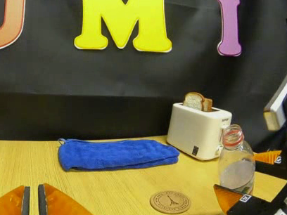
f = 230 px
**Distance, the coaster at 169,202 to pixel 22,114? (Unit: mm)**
524mm.

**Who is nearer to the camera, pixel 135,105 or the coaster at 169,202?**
The coaster at 169,202.

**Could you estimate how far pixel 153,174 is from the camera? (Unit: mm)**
573mm.

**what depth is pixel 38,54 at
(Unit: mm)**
618mm.

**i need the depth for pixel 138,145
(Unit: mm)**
676mm.

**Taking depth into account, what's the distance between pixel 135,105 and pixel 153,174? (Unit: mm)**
289mm.

